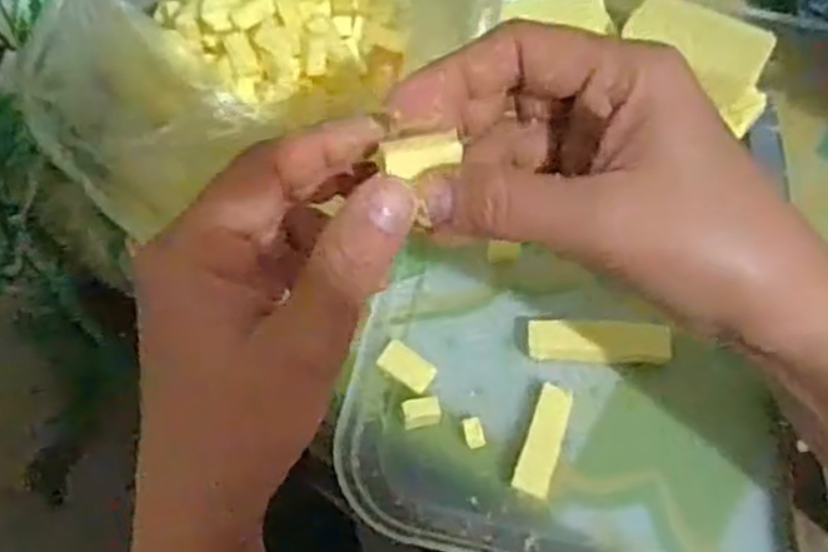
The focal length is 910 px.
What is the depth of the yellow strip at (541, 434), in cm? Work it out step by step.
Opposite edges: (560, 386), (526, 498)
Physical size ≈ 5.4 cm
Apparent size = √((560 - 526)² + (498 - 386)²) = 117 px
Depth = focal length × physical size / apparent size = 910 × 5.4 / 117 = 42.0 cm
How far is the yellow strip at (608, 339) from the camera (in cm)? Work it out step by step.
Opposite edges: (525, 339), (673, 344)
Physical size ≈ 7.0 cm
Apparent size = √((673 - 525)² + (344 - 339)²) = 148 px
Depth = focal length × physical size / apparent size = 910 × 7.0 / 148 = 43.0 cm
